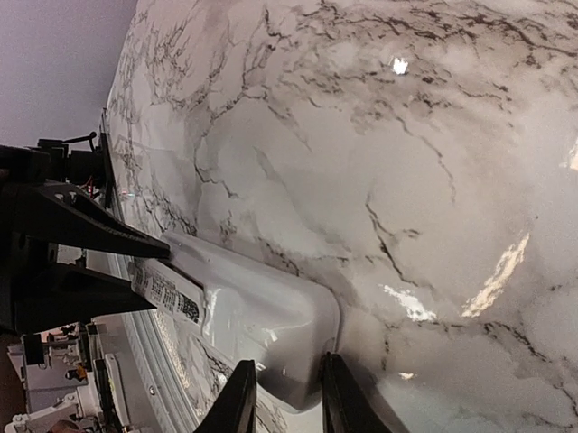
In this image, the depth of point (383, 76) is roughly 3 in.
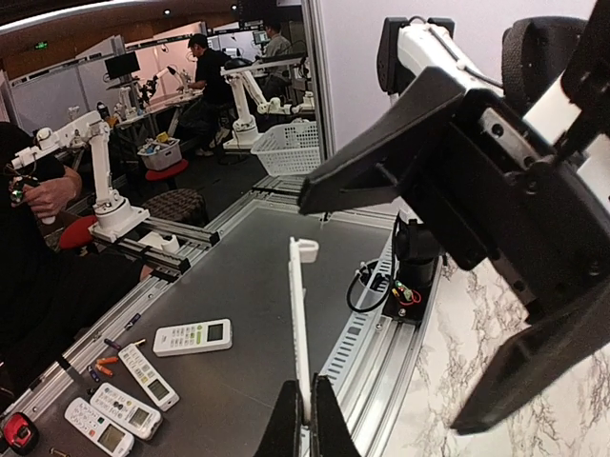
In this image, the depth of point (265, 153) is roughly 41 in.
